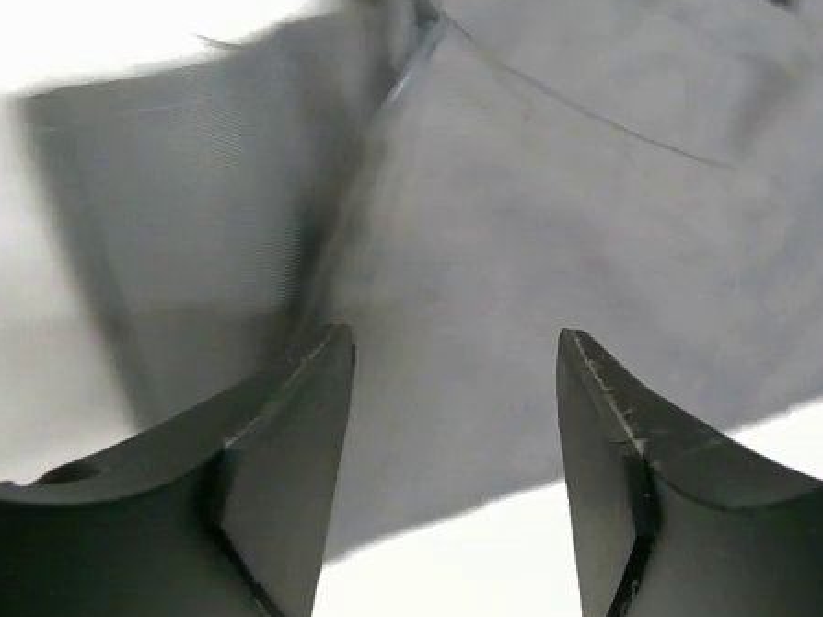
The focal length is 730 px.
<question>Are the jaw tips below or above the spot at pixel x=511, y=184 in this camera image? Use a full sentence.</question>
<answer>The jaw tips appear below the spot at pixel x=511, y=184 in the camera image.</answer>
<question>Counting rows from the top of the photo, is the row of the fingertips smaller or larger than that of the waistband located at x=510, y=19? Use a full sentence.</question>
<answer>The row number is larger for the fingertips.</answer>
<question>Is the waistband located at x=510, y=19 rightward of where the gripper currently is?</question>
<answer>Yes</answer>
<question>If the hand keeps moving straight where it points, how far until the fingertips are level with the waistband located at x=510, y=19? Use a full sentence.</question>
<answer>To be level with the waistband located at x=510, y=19, the gripper must still advance 9.4 centimetres.</answer>
